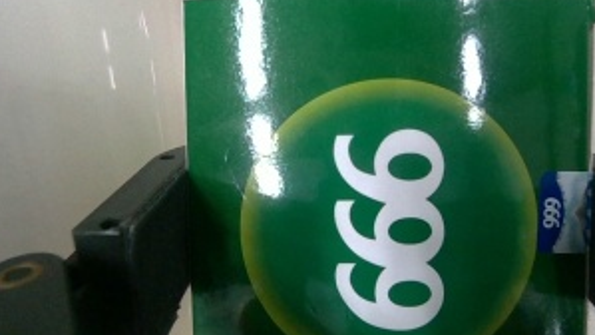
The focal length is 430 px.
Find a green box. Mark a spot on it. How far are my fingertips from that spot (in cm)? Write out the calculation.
Where the fingertips would meet: pixel (369, 174), depth ~ 11.2 cm
Green box: pixel (391, 104), depth ~ 7.8 cm
Forward = object depth - fingertip depth = 7.8 - 11.2 = -3.4 cm
Right of the fingertips ~ 0.1 cm
Down from the fingertips ~ -1.4 cm
Distance = sqrt(forward**2 + right**2 + down**2) = sqrt((-3.4)**2 + 0.1**2 + (-1.4)**2) = 3.7 cm
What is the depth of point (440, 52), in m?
0.077
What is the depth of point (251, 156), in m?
0.080
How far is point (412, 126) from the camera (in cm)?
7.7
